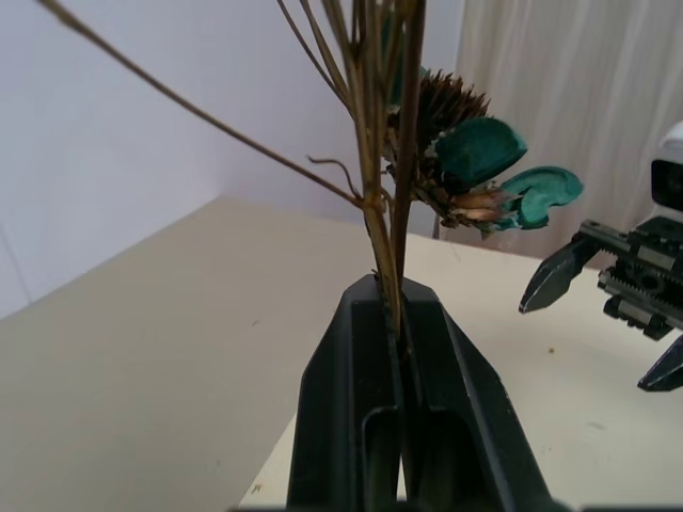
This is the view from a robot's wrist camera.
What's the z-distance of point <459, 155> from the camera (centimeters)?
9.2

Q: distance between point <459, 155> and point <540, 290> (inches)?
6.7

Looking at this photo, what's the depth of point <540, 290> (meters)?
0.234

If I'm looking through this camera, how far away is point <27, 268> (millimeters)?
531

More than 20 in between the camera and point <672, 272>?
no

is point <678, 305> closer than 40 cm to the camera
yes

